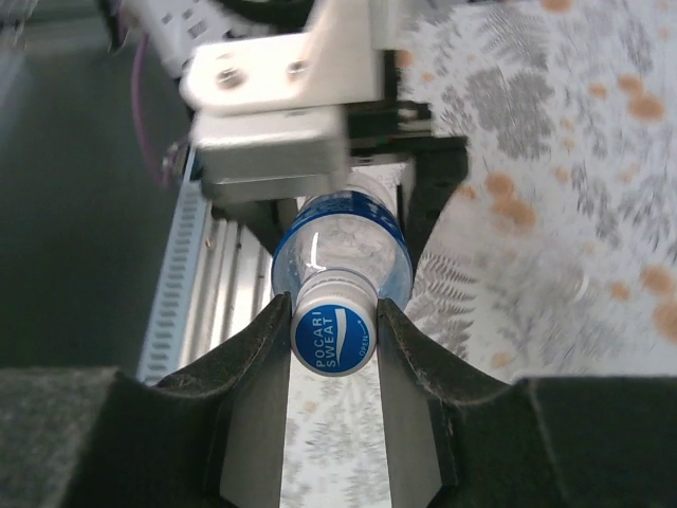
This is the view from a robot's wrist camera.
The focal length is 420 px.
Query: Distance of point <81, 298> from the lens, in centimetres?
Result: 46.3 centimetres
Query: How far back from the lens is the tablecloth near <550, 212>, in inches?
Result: 17.1 inches
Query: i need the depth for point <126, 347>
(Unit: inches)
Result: 16.9 inches
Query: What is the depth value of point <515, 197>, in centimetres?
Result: 44.9 centimetres
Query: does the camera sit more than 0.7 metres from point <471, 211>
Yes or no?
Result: No
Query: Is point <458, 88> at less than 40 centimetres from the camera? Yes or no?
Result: No
